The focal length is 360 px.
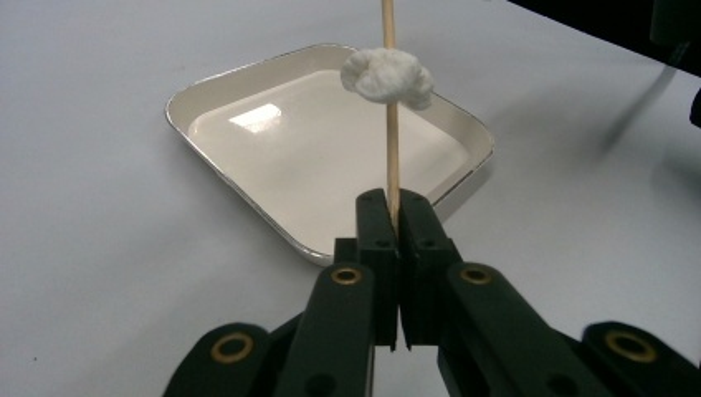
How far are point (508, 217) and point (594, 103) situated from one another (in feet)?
0.623

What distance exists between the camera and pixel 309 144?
214mm

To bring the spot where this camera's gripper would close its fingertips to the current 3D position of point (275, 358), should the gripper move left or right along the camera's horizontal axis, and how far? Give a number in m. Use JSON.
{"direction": "left", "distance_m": 0.022}

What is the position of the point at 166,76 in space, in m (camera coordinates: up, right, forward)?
(0.082, -0.125, 0.242)

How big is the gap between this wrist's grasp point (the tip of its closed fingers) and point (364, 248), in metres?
0.036

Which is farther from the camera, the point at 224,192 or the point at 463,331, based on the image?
the point at 224,192

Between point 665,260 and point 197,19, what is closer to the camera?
point 665,260

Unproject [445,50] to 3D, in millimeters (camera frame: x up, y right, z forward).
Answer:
(141, 90, 340)

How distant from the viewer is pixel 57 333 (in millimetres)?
128

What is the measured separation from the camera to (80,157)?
0.600 ft

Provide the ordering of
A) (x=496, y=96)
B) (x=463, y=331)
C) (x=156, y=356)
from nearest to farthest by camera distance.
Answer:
(x=463, y=331)
(x=156, y=356)
(x=496, y=96)

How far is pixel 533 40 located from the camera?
0.390 metres

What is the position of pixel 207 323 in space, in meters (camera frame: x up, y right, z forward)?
(-0.048, -0.055, 0.138)

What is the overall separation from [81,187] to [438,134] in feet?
0.666

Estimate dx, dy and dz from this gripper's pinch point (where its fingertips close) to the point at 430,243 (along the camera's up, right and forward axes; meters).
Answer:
(-0.002, 0.008, -0.035)

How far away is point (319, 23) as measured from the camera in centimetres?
33.6

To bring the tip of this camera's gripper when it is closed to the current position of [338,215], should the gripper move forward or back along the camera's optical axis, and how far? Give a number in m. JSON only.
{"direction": "forward", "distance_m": 0.068}

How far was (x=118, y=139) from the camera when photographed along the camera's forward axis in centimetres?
19.6

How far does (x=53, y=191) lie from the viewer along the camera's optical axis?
16.7 cm

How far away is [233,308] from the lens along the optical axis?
143 mm

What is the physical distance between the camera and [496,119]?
0.269 m

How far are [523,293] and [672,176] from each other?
180 millimetres

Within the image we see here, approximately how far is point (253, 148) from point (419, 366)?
14.1 centimetres

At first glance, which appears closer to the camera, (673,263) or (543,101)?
(673,263)

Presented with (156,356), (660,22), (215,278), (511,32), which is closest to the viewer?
(156,356)

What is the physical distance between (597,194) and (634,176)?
0.046 m

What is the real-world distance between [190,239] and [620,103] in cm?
36.5
